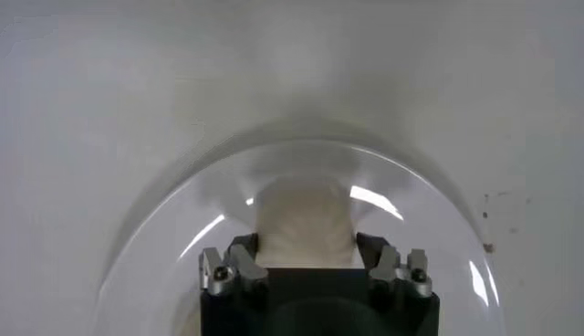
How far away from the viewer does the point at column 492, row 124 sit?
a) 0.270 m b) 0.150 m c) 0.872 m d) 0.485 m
a) 0.270 m
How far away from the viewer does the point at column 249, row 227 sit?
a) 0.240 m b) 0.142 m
a) 0.240 m
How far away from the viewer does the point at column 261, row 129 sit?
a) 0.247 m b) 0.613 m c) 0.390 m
a) 0.247 m
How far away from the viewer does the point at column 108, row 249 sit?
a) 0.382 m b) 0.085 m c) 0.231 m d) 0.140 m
c) 0.231 m
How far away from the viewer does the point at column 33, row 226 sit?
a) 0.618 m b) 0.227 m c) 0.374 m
b) 0.227 m
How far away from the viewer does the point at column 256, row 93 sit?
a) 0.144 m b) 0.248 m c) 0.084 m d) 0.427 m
b) 0.248 m
